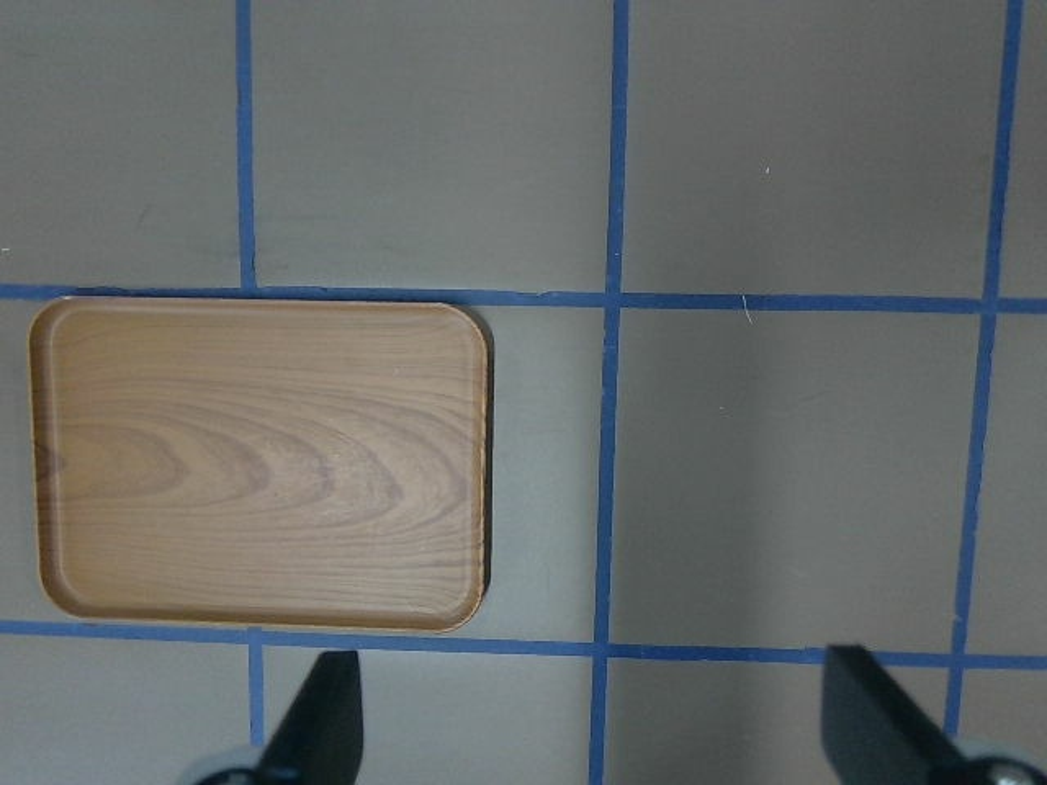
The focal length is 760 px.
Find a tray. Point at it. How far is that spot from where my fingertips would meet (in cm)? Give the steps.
Where the fingertips would meet: pixel (586, 666), depth ~ 16.0 cm
Tray: pixel (256, 462), depth ~ 51.8 cm
Ahead = object depth - fingertip depth = 51.8 - 16.0 = 35.8 cm
Right of the fingertips ~ -20.0 cm
Down from the fingertips ~ -1.0 cm
Straight-line distance = sqrt(ahead**2 + right**2 + down**2) = sqrt(35.8**2 + (-20.0)**2 + (-1.0)**2) = 41.0 cm
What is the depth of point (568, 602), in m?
0.52
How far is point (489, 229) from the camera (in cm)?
49.7
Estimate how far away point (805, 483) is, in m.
0.51
